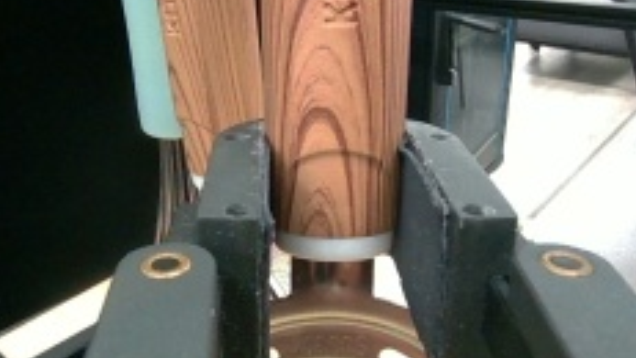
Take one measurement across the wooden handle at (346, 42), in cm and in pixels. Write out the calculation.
Actual span ≈ 2.3 cm
Edges: (265, 42), (406, 42)
Span in pixels = 406 - 265 = 141 px
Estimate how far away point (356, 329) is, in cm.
9.5
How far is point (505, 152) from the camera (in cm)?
238.3
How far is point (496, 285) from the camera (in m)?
0.077
